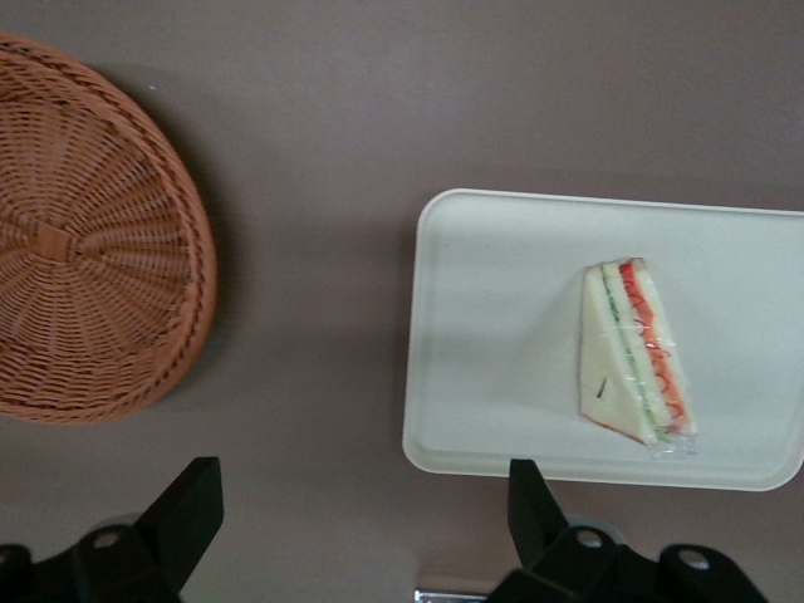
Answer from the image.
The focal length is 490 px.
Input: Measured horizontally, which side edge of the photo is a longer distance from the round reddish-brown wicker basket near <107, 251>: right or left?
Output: right
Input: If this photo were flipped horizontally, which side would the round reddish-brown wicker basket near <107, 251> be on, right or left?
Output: right
